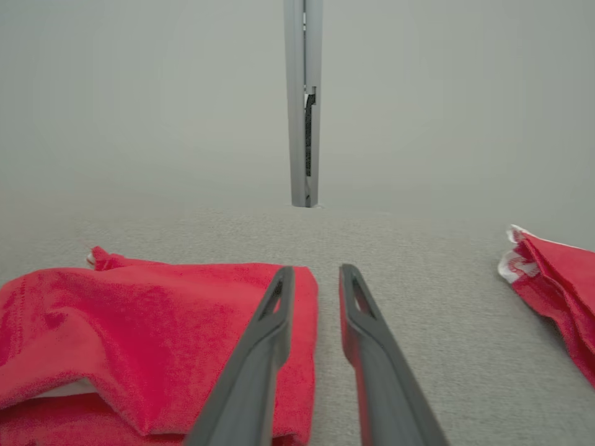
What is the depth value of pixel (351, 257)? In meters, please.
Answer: 0.33 metres
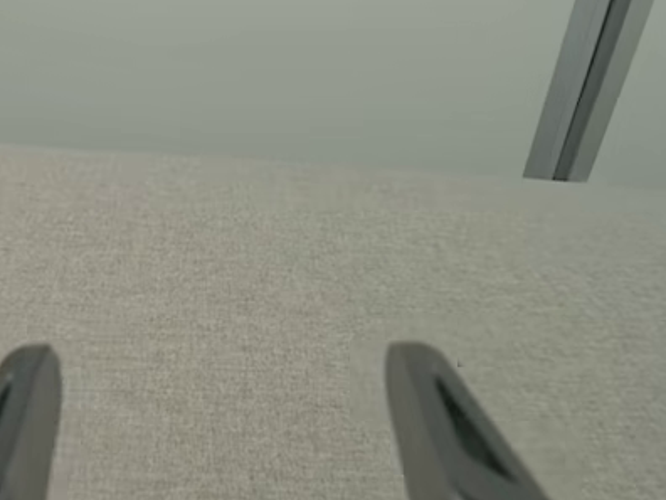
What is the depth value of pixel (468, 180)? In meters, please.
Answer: 0.45 metres
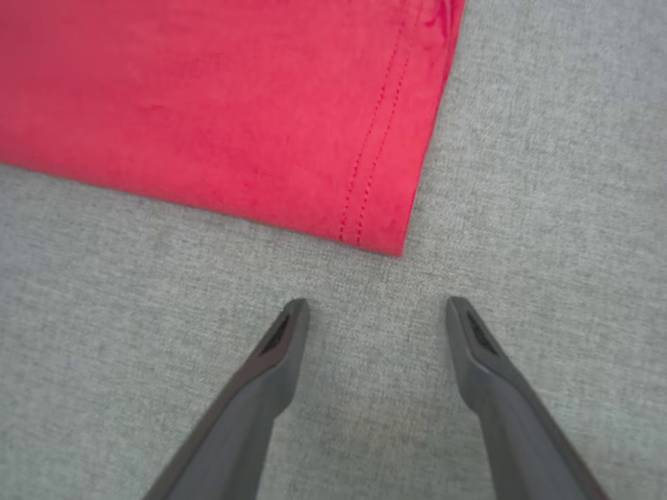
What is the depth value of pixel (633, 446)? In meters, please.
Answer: 0.08 metres
